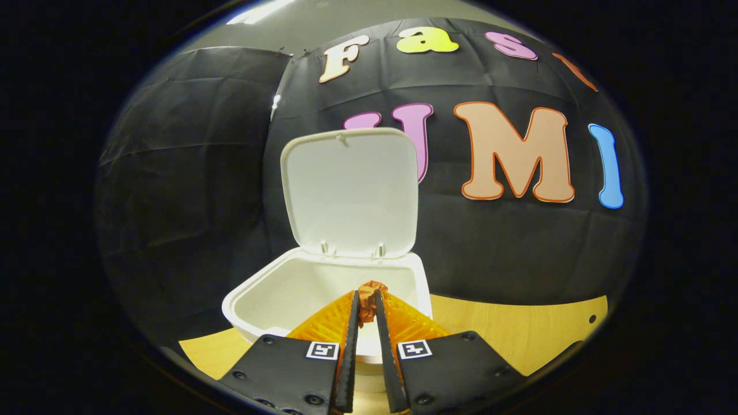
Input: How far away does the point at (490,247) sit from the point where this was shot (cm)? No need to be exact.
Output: About 43cm.
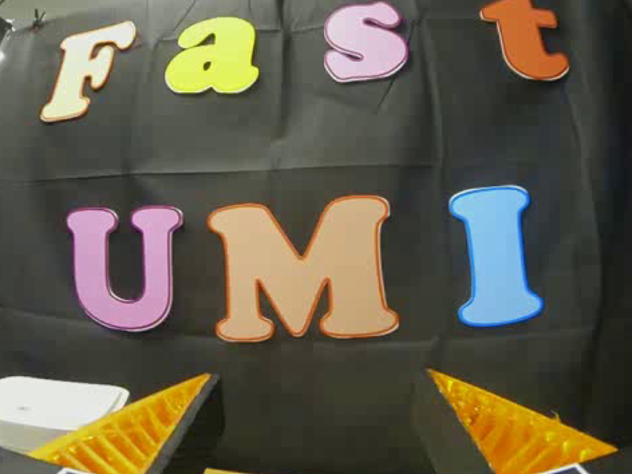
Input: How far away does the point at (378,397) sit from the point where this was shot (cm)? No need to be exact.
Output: About 74cm.
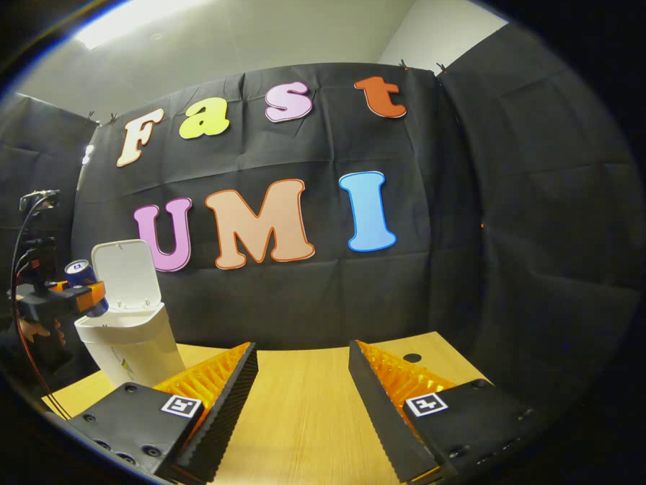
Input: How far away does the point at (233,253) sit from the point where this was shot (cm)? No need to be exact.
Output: About 75cm.
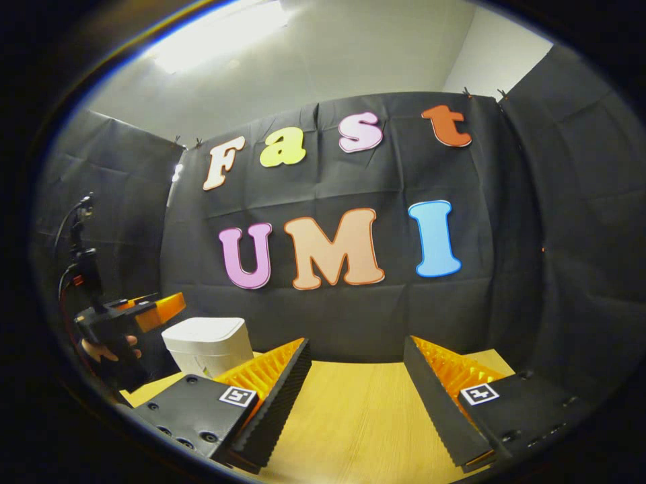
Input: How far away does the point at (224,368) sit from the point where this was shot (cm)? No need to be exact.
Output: About 37cm.
